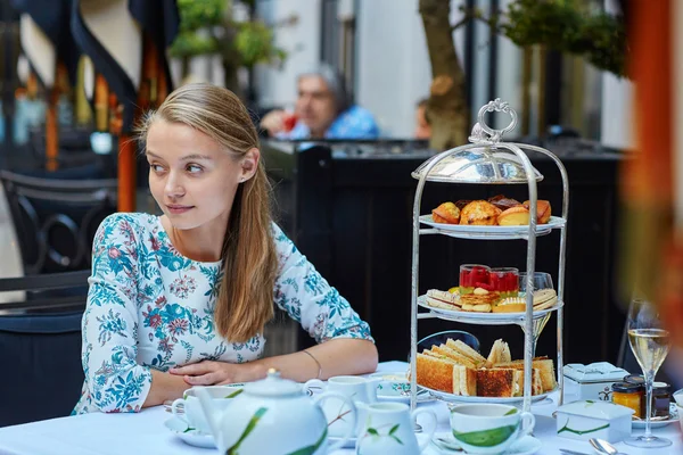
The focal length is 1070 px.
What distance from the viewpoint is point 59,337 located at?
2678 mm

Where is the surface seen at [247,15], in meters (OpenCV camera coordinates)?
(-1.13, -2.55, 12.91)

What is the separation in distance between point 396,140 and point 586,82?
1.84 m

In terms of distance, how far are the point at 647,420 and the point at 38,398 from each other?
1479 millimetres

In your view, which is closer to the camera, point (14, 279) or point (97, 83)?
point (14, 279)

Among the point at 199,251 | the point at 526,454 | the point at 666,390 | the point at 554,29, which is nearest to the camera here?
the point at 526,454

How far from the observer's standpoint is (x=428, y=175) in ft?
6.68

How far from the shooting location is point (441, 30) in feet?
14.9

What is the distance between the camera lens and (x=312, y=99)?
7941 mm

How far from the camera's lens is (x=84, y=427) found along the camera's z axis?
77.8 inches

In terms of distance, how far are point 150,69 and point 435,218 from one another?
2.55 m

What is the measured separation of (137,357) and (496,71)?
7.14 metres

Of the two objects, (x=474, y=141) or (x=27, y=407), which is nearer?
(x=474, y=141)

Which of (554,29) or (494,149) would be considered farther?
(554,29)

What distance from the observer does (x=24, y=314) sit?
8.63 ft

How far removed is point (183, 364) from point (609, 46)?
2988 mm

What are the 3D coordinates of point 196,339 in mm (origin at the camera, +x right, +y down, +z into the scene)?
(-326, 252, 2412)

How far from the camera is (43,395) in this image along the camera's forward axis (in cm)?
266

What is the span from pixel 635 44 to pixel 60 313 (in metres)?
2.30

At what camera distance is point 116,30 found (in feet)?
13.4

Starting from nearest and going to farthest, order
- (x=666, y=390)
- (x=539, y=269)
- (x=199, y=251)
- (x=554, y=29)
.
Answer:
1. (x=666, y=390)
2. (x=199, y=251)
3. (x=539, y=269)
4. (x=554, y=29)

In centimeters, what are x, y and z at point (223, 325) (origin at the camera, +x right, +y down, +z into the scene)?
(-27, 22, 245)

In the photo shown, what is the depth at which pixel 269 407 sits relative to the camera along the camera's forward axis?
4.56 ft
